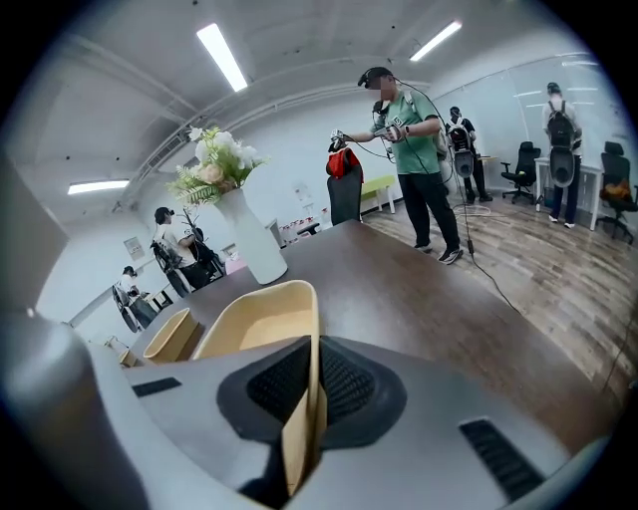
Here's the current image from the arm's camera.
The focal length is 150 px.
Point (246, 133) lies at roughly 2.35m from the camera.
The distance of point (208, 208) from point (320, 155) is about 2.65m.
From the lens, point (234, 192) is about 0.29m away.
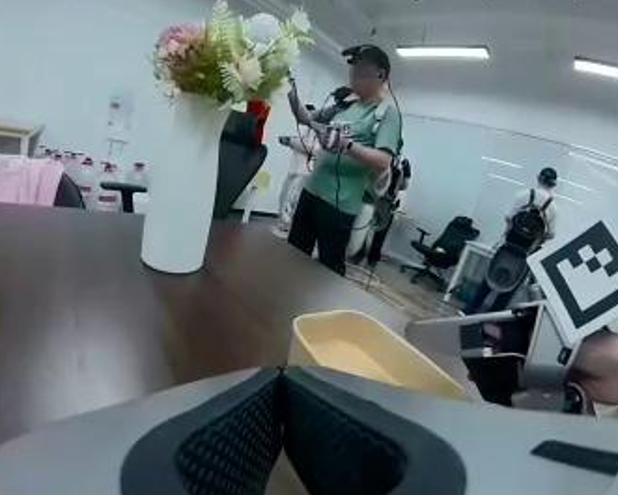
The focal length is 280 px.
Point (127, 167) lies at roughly 2.52m from the camera.
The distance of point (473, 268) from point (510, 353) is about 3.57m.
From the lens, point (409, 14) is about 3.17m away.
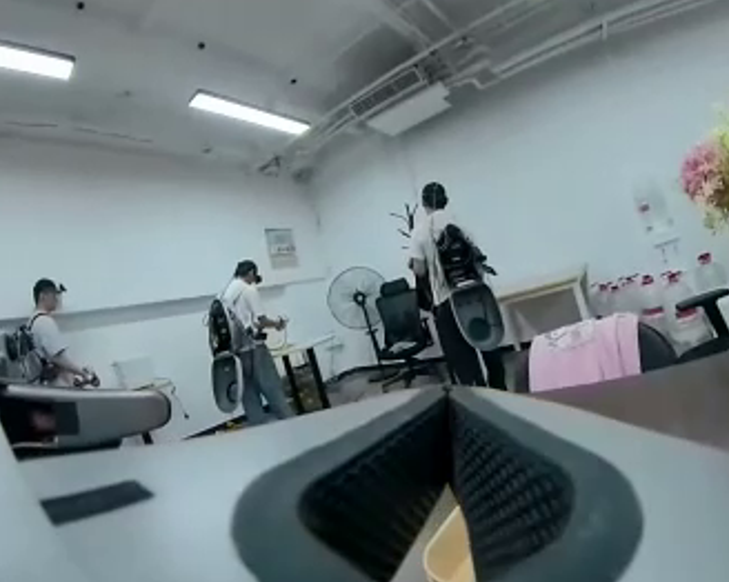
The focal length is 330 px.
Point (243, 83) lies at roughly 2.98m from the camera.
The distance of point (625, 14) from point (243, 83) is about 3.61m.
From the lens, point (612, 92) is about 2.16m away.
